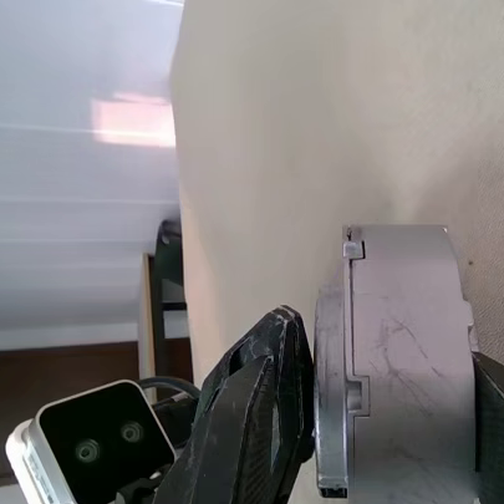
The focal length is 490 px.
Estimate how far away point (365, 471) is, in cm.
8.4
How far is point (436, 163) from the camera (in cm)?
17.4
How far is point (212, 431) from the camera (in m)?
0.07
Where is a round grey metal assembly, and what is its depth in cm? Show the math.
Location: (395, 320)
Edge pixels: (315, 396), (473, 396)
Size in the image = 473 − 315 = 158 px
True size ≈ 2.9 cm
Depth = focal length × true size ÷ size in the image = 490 × 2.9 ÷ 158 = 9.0 cm
